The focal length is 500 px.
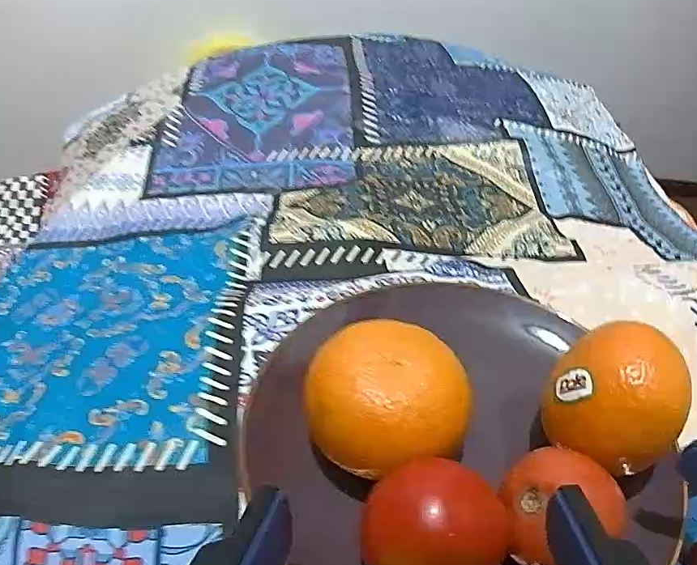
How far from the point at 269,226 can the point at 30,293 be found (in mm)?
214

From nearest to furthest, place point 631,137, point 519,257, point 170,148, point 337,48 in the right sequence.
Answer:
1. point 519,257
2. point 170,148
3. point 337,48
4. point 631,137

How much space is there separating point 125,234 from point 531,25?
1373 mm

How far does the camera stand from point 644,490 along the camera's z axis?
0.175 meters

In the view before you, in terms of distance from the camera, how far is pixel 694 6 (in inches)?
49.01

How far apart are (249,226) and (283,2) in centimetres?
109.3

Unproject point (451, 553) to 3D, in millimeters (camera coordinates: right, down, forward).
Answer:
(28, 77, 125)

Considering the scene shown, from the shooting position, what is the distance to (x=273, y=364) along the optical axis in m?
0.213

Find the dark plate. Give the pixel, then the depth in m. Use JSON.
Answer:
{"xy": [485, 324], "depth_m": 0.252}

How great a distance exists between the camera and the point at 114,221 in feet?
1.348

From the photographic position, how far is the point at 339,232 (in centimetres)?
35.0

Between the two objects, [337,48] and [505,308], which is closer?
[505,308]

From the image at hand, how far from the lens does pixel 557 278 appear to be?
30.4 cm

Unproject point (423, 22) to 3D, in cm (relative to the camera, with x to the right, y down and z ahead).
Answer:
(18.2, -75.0, 127.2)

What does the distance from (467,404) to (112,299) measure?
0.233m

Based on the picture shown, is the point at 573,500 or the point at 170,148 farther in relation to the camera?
the point at 170,148

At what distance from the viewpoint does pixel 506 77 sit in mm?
573

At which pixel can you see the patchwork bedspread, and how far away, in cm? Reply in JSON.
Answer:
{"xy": [96, 348], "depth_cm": 24.8}

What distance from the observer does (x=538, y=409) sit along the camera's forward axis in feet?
0.710
